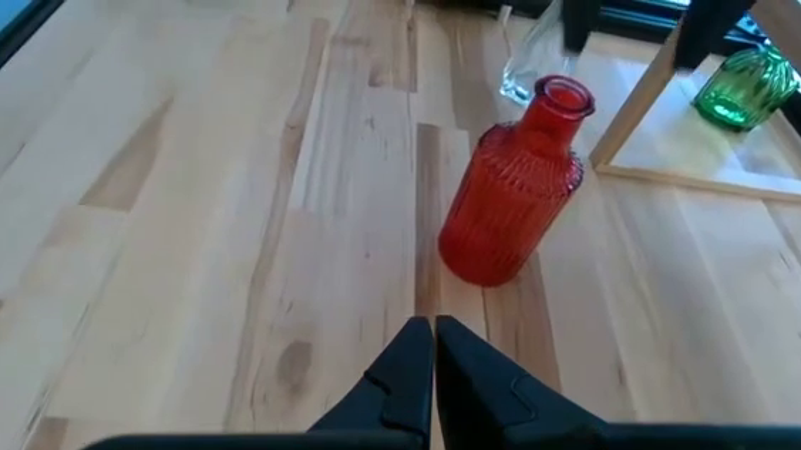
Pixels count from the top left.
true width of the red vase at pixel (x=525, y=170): 56 mm
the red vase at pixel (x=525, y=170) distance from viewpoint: 236 mm
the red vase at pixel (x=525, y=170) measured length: 130 mm
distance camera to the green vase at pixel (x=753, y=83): 438 mm
